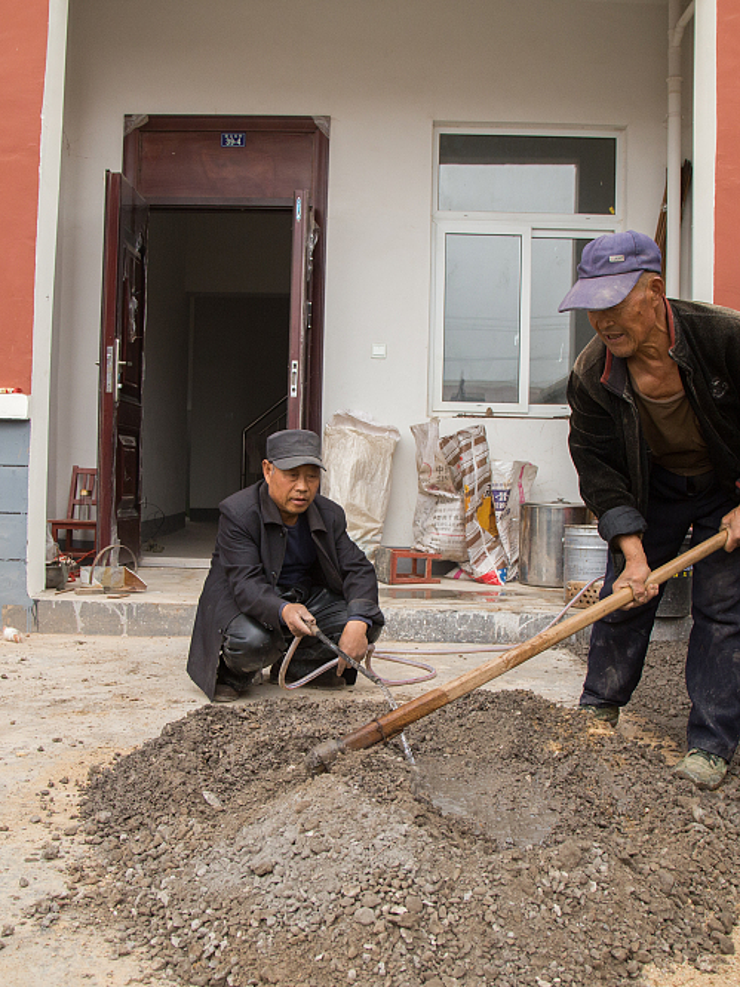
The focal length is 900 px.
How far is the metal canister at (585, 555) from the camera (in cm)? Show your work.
Opposite edges: (584, 524), (584, 582)
Actual size ≈ 32.9 cm
Size in the image = 582 − 524 = 58 px
Distance = focal length × actual size ÷ size in the image = 900 × 32.9 ÷ 58 = 510.5 cm
